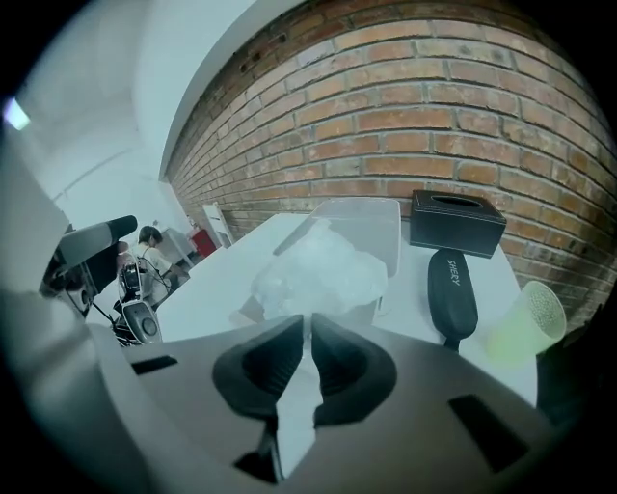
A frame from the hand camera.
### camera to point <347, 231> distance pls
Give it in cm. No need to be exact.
About 25cm.

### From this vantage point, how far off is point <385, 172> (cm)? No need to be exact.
About 33cm.

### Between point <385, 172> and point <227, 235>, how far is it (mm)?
About 1072mm.

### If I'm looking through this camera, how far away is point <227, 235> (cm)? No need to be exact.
About 103cm.

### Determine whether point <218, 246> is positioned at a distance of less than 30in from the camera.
No.

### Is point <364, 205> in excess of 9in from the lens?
Yes.

